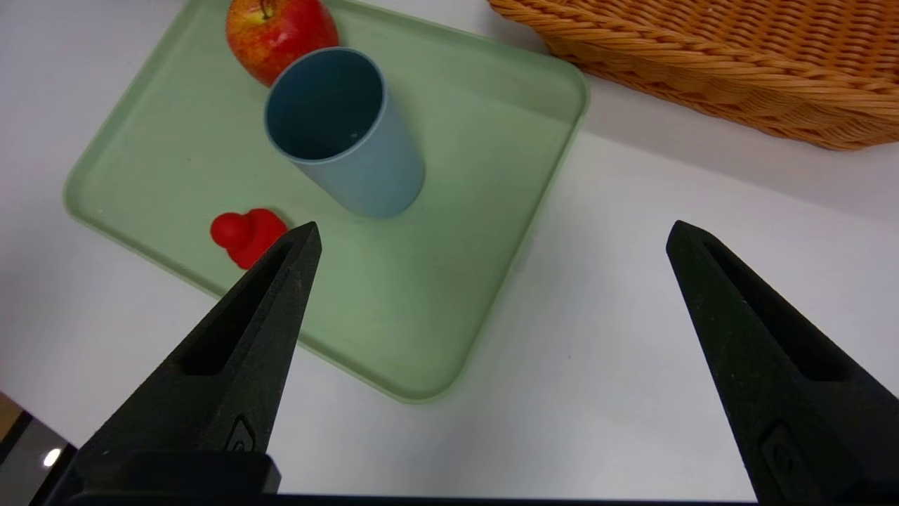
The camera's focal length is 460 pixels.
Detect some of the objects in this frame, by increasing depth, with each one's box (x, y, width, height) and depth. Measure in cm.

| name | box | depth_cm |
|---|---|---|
| brown wicker basket | [490, 0, 409, 150] | 22.4 |
| blue cup | [265, 47, 159, 171] | 29.6 |
| small red toy | [210, 209, 78, 61] | 31.7 |
| green tray | [65, 0, 524, 402] | 31.8 |
| red apple | [226, 0, 113, 86] | 32.0 |

